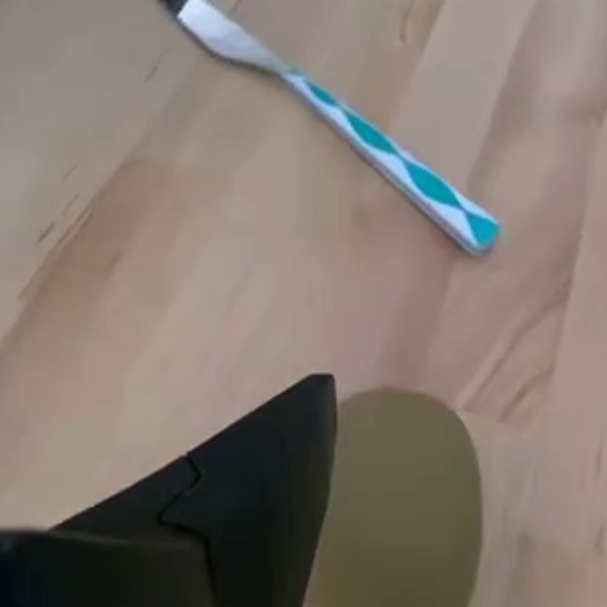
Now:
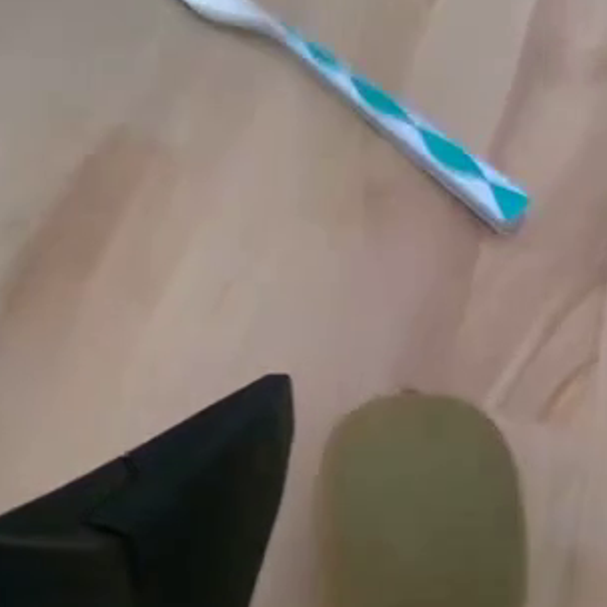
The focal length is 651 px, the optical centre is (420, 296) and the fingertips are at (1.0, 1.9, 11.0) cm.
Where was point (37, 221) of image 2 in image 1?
[61, 230]
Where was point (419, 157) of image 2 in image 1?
[404, 186]
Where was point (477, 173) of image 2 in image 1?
[455, 202]
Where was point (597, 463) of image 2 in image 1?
[551, 459]
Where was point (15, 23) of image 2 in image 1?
[42, 50]
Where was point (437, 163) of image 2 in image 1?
[420, 192]
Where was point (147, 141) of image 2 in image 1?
[163, 160]
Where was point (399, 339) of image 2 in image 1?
[382, 344]
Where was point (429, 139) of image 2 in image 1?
[414, 171]
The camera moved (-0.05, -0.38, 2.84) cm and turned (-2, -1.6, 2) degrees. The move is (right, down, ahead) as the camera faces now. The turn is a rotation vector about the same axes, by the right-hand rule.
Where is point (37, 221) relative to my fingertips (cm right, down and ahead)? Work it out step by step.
In image 1: (61, 230)
Lens distortion: small
With the camera's turn undone = (61, 230) rotated by (2, 1.6, -2) degrees = (81, 220)
Shift in x = 81 - 37 = 44 px
Pixels from centre = 81 - 420 = -339 px
Depth = (focal length * move right - pixels from centre * move ahead) / shift = (651 * (-0.05) - (-339) * 2.84) / 44 = (-32.55 - (-962.76)) / 44 = 930.21 / 44 = 21.1 cm
Right of the camera = (x - centre x) * depth / focal length = (37 - 420) * 21.1 / 651 = -12.4 cm
Down from the camera = (y - centre y) * depth / focal length = (221 - 296) * 21.1 / 651 = -2.4 cm
Offset = (right, down, depth) - fingertips = (-12.4, -2.4, 21.1) - (1.0, 1.9, 11.0) = (-13.4, -4.3, 10.1) cm
Between the fingers? no
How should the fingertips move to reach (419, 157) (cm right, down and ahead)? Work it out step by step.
In image 1: (404, 186)
Lens distortion: small
With the camera's turn undone = (404, 186) rotated by (2, 1.6, -2) degrees = (418, 163)
Shift in y = 163 - 157 = 6 px, too small to triangulate
Estimated depth ~ 23.3 cm
Right of the camera = (x - centre x) * depth / focal length = (419 - 420) * 23.3 / 651 = 0.0 cm
Down from the camera = (y - centre y) * depth / focal length = (157 - 296) * 23.3 / 651 = -5.0 cm
Offset = (right, down, depth) - fingertips = (0.0, -5.0, 23.3) - (1.0, 1.9, 11.0) = (-1.0, -6.9, 12.3) cm
Between the fingers? no
